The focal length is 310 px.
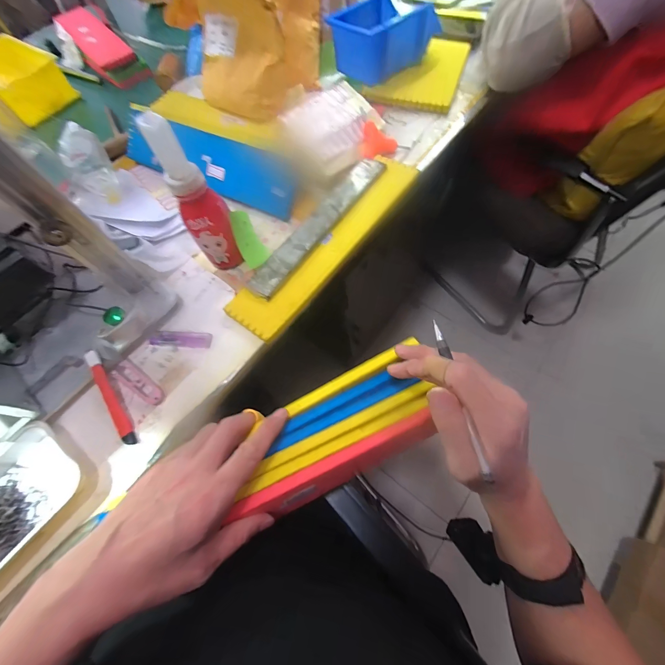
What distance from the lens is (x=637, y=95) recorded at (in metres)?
0.460

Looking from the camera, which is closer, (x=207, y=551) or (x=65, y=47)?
(x=207, y=551)

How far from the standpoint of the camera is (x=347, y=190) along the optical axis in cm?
44.1

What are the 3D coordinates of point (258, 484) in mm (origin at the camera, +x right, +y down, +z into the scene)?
(-69, 142, 287)

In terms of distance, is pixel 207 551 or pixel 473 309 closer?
pixel 207 551

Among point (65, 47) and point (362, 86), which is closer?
point (362, 86)

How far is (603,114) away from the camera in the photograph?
0.489 meters

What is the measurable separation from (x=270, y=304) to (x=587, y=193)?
0.618m

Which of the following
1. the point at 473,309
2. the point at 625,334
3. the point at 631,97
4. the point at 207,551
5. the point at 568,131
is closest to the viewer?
the point at 207,551

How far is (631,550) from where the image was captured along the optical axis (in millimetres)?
635

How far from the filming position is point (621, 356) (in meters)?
1.251

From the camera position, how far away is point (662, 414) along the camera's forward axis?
3.636ft

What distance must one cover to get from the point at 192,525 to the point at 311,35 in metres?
0.747

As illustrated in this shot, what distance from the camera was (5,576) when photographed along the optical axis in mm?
294

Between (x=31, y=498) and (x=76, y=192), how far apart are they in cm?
46.9

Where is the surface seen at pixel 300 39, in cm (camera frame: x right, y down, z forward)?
(-5.6, -51.4, 54.0)

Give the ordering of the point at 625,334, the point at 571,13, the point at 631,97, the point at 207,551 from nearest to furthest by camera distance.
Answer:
the point at 207,551 < the point at 571,13 < the point at 631,97 < the point at 625,334

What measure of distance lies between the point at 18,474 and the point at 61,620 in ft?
0.765

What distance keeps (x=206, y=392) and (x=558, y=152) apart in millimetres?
726

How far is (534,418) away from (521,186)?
697 mm

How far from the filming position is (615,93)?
469 millimetres

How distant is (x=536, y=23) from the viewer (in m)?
0.418

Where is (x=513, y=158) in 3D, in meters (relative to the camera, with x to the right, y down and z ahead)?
(0.389, -0.374, 0.662)
